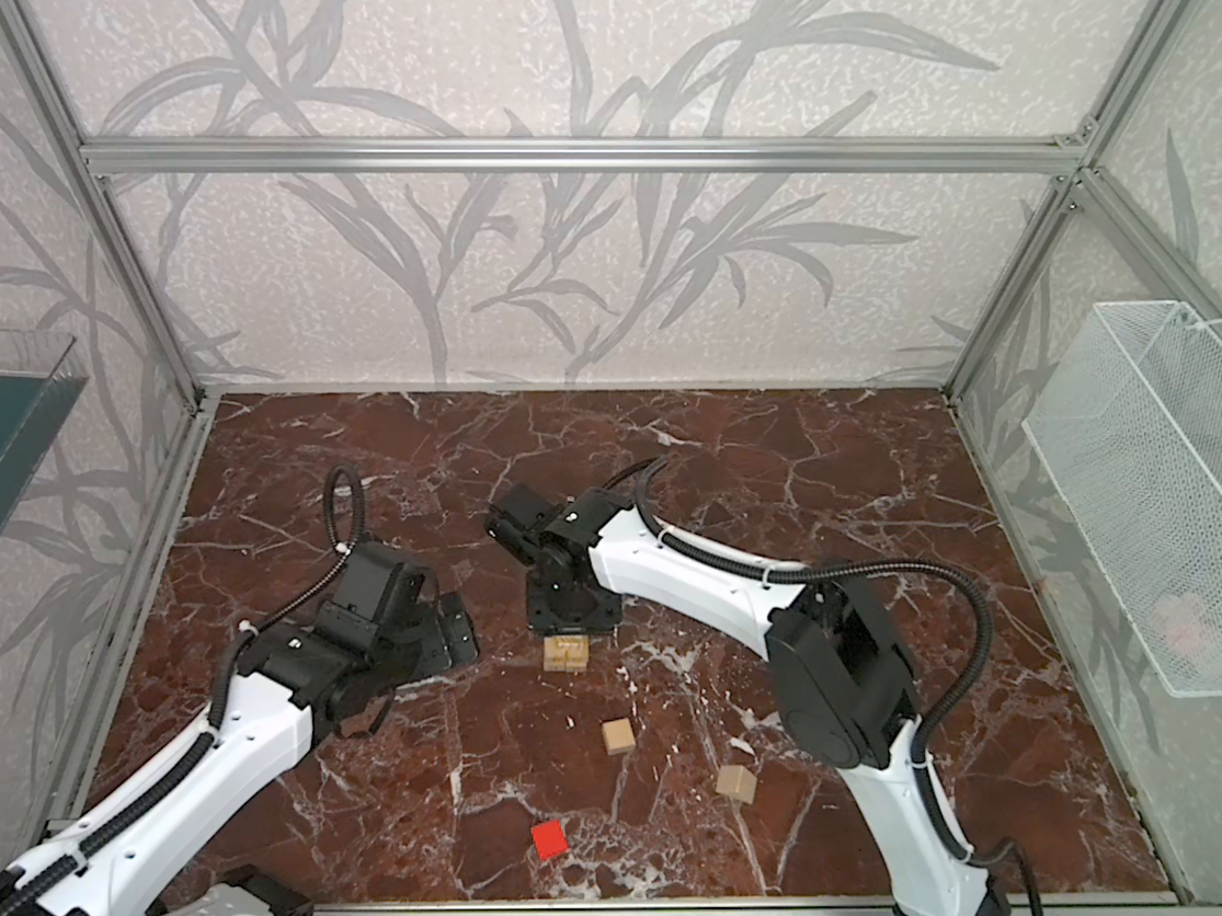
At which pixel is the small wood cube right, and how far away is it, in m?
(737, 780), 0.850 m
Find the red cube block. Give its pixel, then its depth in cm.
(550, 840), 81.9 cm
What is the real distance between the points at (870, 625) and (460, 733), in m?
0.500
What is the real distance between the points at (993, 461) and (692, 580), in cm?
82.5
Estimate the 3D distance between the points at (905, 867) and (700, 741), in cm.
28.6
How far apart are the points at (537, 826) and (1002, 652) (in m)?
0.590
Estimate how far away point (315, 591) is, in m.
0.642
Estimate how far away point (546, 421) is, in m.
1.209
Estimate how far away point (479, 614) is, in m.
1.000
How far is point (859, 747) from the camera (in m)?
0.550
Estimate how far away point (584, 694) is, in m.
0.932
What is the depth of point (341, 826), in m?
0.839
